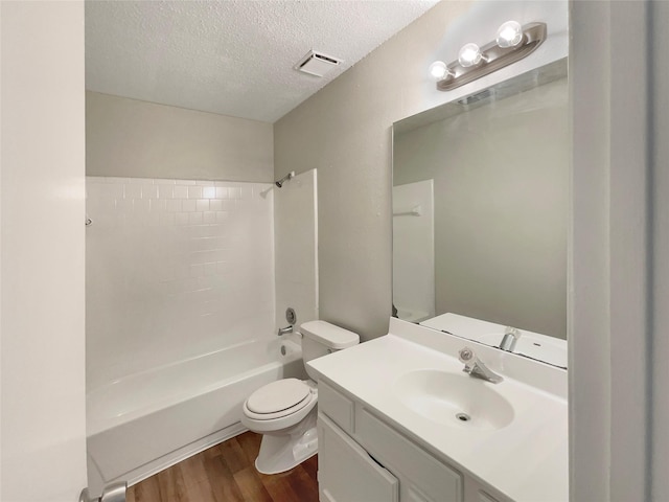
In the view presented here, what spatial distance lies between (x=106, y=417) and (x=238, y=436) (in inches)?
32.1

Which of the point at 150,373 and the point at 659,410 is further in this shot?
the point at 150,373

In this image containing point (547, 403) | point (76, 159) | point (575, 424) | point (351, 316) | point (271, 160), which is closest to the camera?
point (575, 424)

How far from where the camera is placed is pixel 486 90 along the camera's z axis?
3.90 ft

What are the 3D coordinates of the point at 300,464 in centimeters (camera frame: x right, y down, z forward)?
(-20, 129, 176)

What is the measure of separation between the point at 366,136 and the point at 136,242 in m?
1.85

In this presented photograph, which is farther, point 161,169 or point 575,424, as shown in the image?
point 161,169

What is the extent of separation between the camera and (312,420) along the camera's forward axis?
1.90 meters

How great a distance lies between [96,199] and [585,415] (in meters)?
2.67

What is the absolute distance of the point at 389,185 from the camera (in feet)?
5.29

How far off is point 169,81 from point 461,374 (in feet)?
7.89

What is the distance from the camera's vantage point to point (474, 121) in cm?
125

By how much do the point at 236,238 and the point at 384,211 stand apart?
152cm

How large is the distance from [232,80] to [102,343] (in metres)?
2.05

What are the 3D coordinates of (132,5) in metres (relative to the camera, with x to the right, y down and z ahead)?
(-0.90, -1.09, 1.30)

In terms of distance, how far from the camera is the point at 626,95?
0.83 feet

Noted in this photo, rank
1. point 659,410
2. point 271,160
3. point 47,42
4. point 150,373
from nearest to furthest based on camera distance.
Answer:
point 659,410 → point 47,42 → point 150,373 → point 271,160

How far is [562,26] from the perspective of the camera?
0.98m

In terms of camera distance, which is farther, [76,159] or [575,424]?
[76,159]

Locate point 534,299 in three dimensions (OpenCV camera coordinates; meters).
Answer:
(0.75, 0.18, 1.10)

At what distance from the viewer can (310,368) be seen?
1.28 metres

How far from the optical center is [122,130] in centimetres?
214

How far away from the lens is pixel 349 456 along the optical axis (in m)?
1.12
